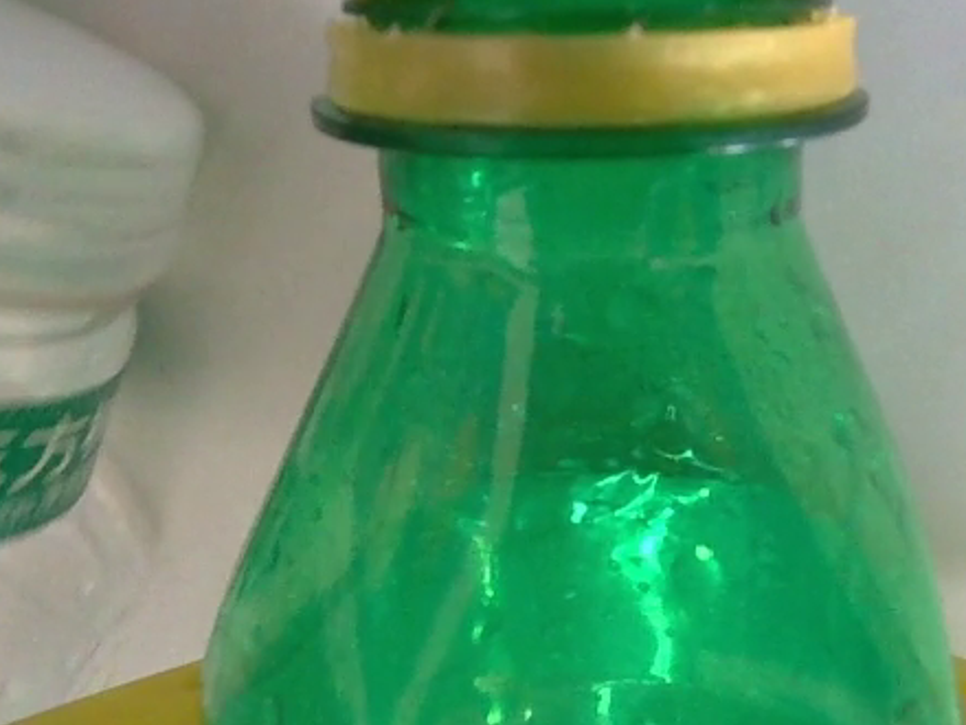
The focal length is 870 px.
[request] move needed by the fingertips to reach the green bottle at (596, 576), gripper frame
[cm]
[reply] left: 0.1 cm, up: 3.5 cm, back: 2.3 cm
